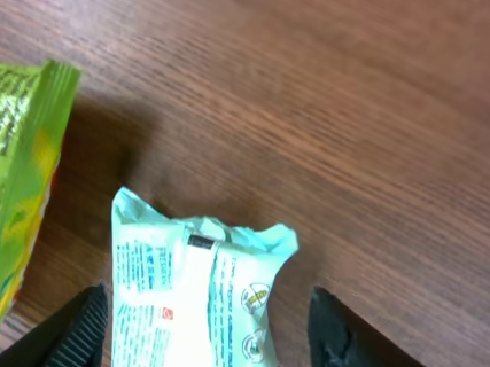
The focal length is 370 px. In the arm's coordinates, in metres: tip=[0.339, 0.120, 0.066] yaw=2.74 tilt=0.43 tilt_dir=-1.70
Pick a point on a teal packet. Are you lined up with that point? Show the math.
Teal packet: pixel (195, 266)
Spot straight below the gripper: (220, 262)
Offset right in the image: about -0.009 m
Offset up in the image: about -0.002 m
Image right, in the arm's axes = (cos(yaw), sin(yaw)) = (cos(2.74), sin(2.74)) = (-0.920, 0.391)
Image up, in the arm's axes = (-sin(yaw), cos(yaw)) = (-0.391, -0.920)
Move = offset right * image right + offset up * image up = -0.009 * (-0.920, 0.391) + (-0.002) * (-0.391, -0.920) = (0.009, -0.002) m
New position = tip + move = (0.339, 0.120) + (0.009, -0.002) = (0.348, 0.118) m
Distance to move = sqrt(0.009^2 + (-0.002)^2) = 0.009 m
Lined up (within 0.02 m)? 0.009 < 0.02, so yes
